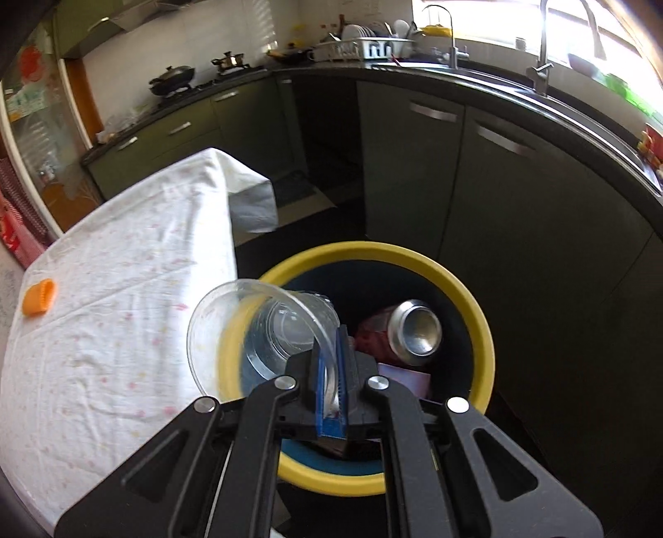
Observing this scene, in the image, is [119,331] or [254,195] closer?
[119,331]

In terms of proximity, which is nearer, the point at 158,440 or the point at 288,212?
the point at 158,440

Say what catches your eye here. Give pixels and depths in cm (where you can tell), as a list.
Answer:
- clear plastic cup (265, 331)
- yellow-rimmed trash bin (477, 306): 19.4 cm
- red drink can (408, 333): 21.9 cm

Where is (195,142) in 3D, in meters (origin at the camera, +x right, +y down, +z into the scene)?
(-0.777, -0.751, 1.205)

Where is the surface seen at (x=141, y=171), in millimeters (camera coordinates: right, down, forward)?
(-1121, -599, 1136)

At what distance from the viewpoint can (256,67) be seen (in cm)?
119.6

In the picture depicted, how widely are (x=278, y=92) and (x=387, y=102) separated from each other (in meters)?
1.013

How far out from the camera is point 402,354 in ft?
0.707

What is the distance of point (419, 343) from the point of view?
219 millimetres

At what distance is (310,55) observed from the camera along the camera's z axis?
1106 millimetres

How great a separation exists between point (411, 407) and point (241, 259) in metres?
1.216

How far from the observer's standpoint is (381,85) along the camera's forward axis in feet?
1.720

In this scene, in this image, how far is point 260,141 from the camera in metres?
1.389

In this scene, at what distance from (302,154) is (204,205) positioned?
4.046 feet

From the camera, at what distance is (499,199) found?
39.4 cm

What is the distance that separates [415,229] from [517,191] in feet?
1.278

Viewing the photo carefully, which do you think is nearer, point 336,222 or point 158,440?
point 158,440

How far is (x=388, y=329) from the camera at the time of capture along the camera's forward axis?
225 mm
